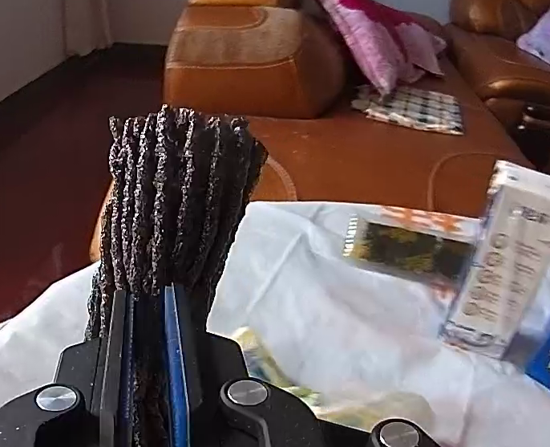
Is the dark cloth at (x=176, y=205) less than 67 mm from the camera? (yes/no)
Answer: No.
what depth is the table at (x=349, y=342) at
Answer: Around 339 mm.
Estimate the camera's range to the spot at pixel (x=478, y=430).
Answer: Around 287 mm.
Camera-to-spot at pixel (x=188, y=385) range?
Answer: Around 83 mm.
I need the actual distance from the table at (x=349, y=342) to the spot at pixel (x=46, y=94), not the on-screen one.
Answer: Around 2253 mm.
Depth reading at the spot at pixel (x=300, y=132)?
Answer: Around 1133 mm.
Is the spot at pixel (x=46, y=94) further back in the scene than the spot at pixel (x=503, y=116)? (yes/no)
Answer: Yes.
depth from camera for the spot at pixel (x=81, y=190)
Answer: Around 1597 mm.
